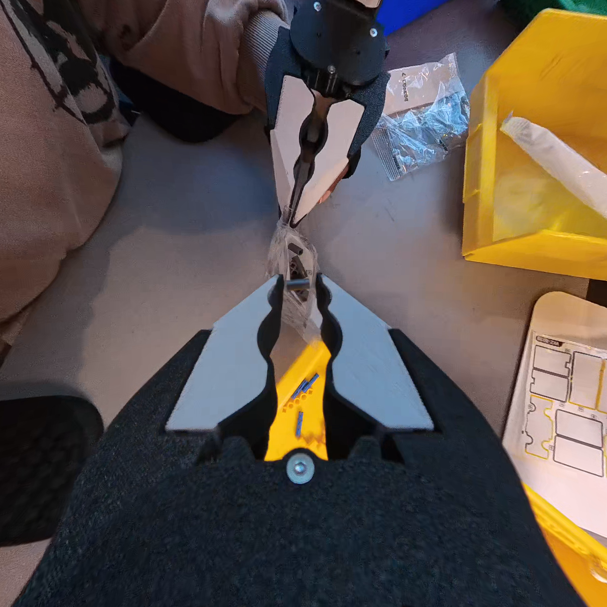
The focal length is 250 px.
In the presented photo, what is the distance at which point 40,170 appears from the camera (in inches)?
8.71

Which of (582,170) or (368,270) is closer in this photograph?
(582,170)

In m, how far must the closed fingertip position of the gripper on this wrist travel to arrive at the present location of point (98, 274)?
0.271

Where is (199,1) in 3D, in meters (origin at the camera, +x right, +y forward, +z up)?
(-0.095, 0.233, 0.277)

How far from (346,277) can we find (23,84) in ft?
1.030

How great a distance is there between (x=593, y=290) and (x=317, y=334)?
335 mm

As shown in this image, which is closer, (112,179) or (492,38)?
(112,179)

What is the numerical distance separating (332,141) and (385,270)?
152 millimetres

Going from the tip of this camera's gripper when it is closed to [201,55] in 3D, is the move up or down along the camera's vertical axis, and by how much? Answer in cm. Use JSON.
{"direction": "up", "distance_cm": 23.8}

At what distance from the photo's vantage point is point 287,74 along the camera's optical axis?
0.186m

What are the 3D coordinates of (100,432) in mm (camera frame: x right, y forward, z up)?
(-204, 257, -130)

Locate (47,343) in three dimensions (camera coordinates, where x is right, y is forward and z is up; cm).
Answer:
(-27.8, 27.7, -4.3)

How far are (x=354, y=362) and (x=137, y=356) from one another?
0.916 feet

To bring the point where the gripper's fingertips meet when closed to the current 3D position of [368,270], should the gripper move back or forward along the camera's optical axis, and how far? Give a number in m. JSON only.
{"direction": "forward", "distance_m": 0.142}

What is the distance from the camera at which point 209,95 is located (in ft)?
0.945

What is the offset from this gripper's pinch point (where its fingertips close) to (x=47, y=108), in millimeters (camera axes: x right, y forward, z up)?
(-214, 60, 148)

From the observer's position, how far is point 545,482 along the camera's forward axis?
25.4 cm

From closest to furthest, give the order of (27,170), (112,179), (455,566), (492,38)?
(455,566) → (27,170) → (112,179) → (492,38)

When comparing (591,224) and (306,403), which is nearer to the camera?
(306,403)

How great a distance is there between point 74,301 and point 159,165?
0.611 feet

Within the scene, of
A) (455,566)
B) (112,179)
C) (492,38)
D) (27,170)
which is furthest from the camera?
(492,38)

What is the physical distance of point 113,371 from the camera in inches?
10.76

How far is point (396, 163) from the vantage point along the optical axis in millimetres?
313

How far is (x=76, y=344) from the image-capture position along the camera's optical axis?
0.909 ft

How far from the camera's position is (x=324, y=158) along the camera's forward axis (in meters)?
0.190

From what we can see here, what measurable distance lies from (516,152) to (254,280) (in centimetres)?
36.4

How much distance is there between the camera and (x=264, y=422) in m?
0.072
